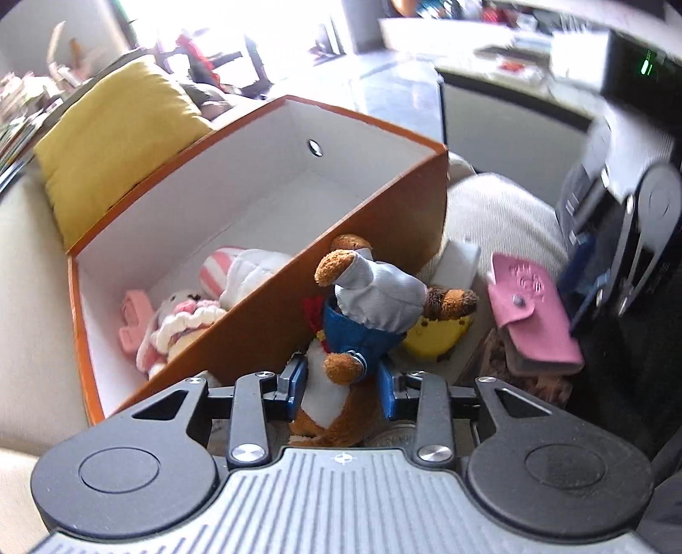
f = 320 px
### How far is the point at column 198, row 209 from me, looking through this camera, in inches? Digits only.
12.3

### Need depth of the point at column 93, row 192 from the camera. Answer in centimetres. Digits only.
49.5

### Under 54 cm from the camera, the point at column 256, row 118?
yes

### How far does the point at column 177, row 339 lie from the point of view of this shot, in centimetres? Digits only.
19.7

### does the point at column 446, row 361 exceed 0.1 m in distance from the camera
yes

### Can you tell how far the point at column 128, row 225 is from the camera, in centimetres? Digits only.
26.0

